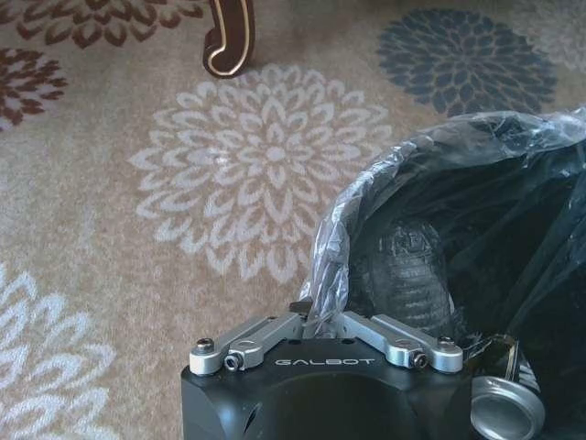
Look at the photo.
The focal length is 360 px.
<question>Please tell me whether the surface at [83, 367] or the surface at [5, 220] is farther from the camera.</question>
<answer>the surface at [5, 220]</answer>
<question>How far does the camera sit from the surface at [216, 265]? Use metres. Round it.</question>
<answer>0.49 meters</answer>
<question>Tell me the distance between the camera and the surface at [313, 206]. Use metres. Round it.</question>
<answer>0.55 meters</answer>
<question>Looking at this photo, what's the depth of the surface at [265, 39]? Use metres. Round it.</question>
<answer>0.74 meters</answer>
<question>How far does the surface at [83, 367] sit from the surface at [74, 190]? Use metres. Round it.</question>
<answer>0.26 meters</answer>
